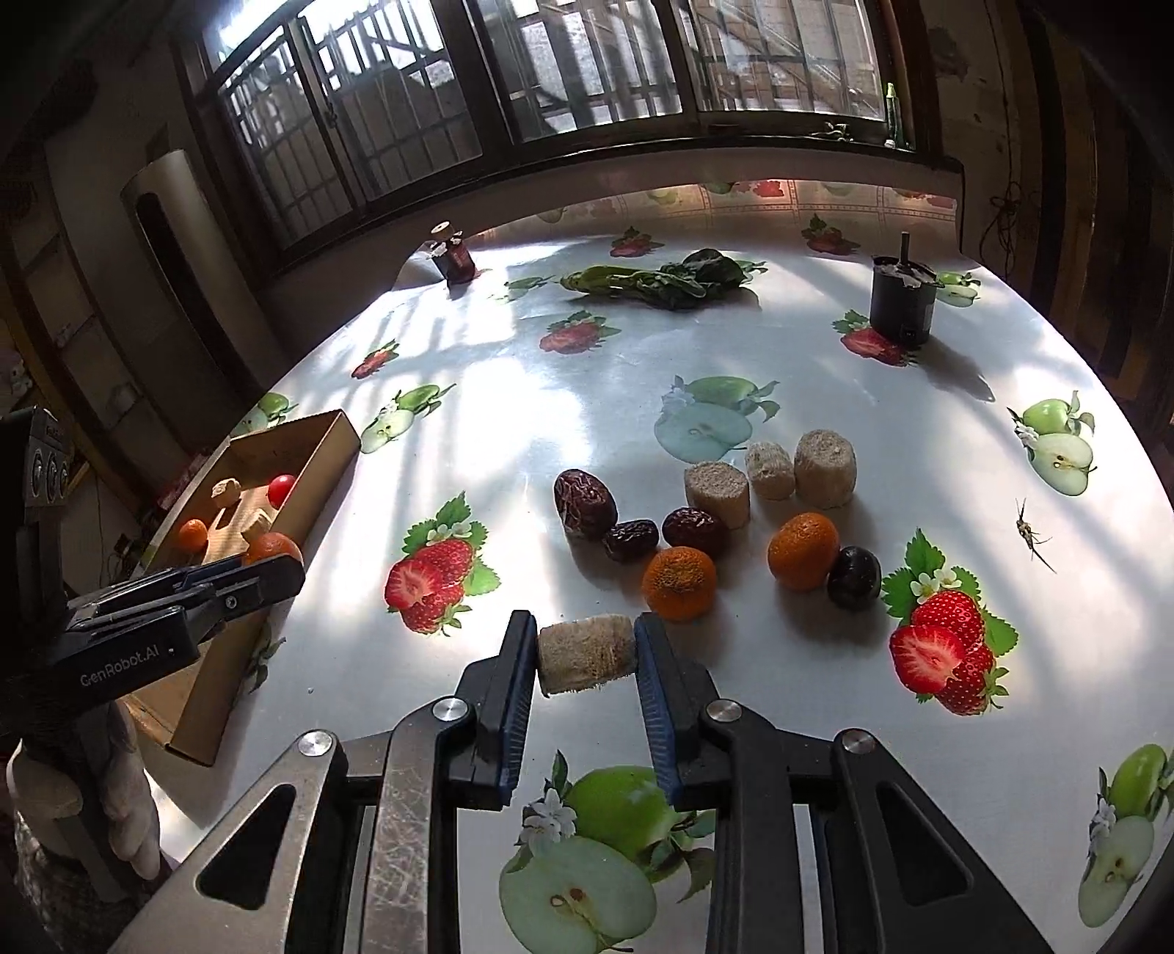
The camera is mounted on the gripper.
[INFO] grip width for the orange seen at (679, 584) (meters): 0.03
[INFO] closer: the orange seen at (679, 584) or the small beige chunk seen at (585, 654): small beige chunk
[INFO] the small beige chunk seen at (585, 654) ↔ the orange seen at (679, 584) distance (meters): 0.08
